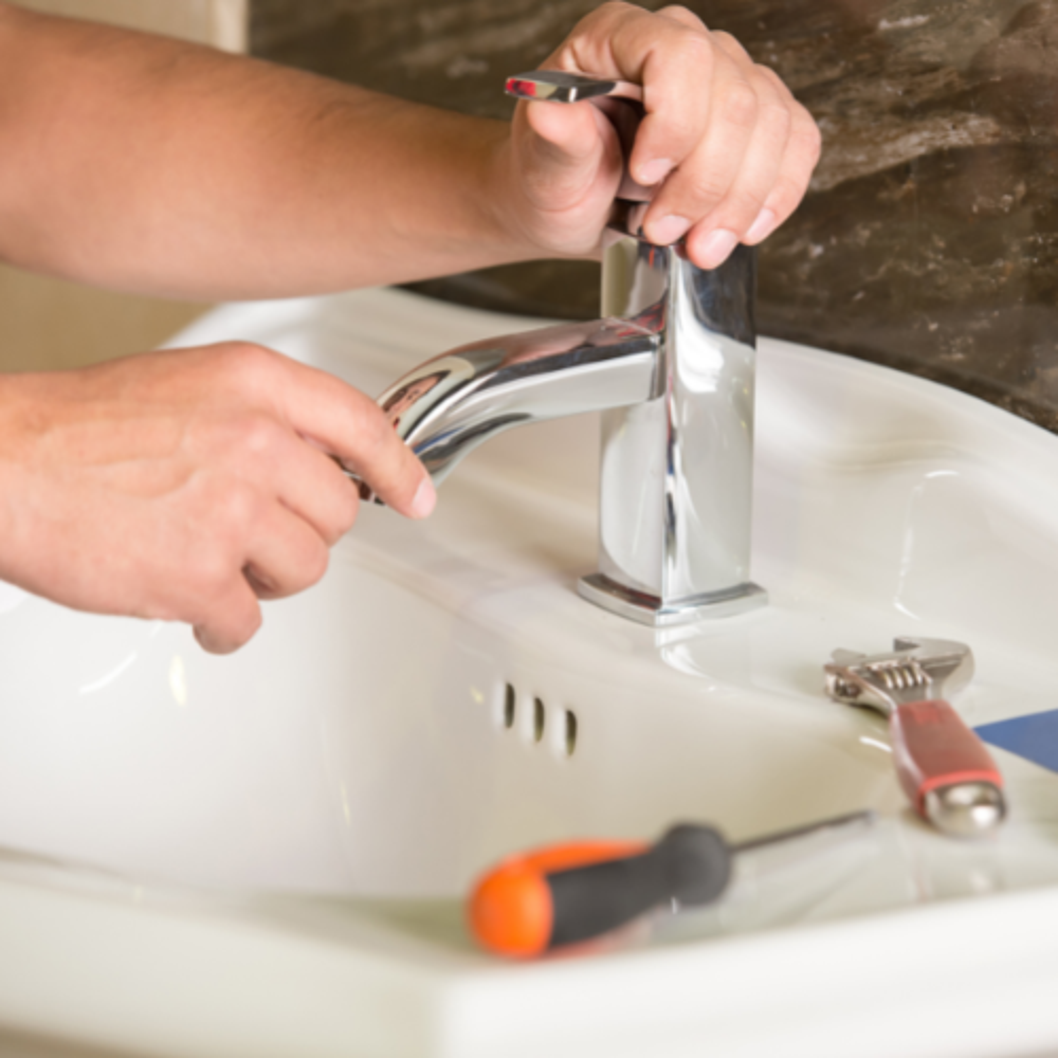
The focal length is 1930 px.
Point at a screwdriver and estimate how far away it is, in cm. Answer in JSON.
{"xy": [608, 883], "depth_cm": 74.5}
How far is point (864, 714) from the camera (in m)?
1.040
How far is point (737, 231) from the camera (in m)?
1.107
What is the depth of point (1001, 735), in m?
1.022
